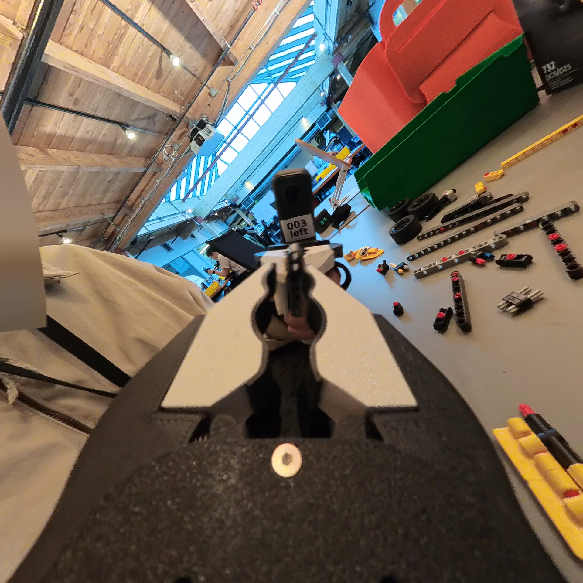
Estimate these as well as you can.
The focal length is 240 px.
Can you tell me which is farther away, the surface at column 77, row 57 or the surface at column 563, row 22?
=> The surface at column 77, row 57.
Can you tell me which is farther away, the surface at column 516, row 68 or the surface at column 206, row 435?
=> The surface at column 516, row 68.
Can you tell me which is farther away, the surface at column 539, row 536 or the surface at column 321, row 260?
=> The surface at column 321, row 260.
Tell me if the surface at column 258, row 44 is nearer to the camera than 3 m. (Y/N)
=> N.
